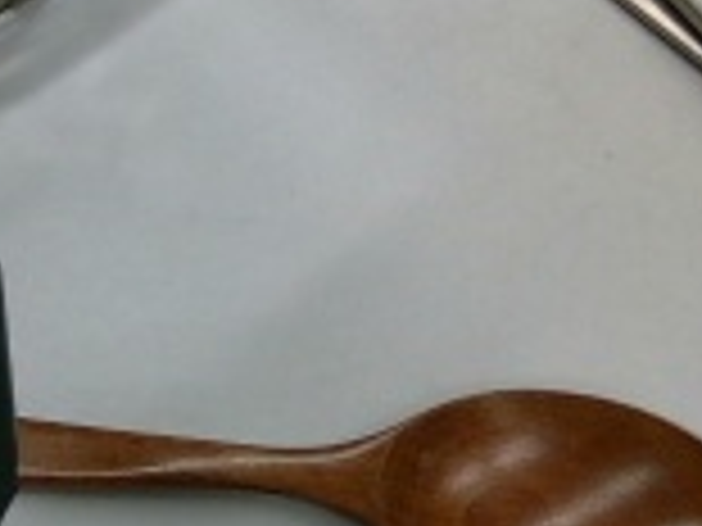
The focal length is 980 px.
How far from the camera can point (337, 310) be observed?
0.674ft

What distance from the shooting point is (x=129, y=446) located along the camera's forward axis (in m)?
0.183

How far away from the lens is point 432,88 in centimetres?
23.1

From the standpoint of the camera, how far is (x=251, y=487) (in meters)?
0.180

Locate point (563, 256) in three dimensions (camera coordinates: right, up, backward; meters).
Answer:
(0.046, 0.002, -0.216)

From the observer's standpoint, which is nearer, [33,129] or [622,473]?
[622,473]

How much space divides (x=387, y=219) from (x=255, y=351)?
1.64 inches

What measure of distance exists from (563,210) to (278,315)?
0.068m

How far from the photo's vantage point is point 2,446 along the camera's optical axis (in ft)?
0.304

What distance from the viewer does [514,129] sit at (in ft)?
0.750

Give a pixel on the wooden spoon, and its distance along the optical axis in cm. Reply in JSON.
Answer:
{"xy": [482, 491], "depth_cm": 18.2}

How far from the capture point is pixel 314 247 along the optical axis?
21.1cm

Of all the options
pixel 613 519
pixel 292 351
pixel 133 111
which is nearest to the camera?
pixel 613 519

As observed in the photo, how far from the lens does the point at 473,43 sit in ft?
0.782

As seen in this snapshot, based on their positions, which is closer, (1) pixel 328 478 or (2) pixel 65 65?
(1) pixel 328 478

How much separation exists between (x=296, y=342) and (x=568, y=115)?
3.37 inches

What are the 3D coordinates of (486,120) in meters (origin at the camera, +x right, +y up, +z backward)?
(0.031, 0.033, -0.229)
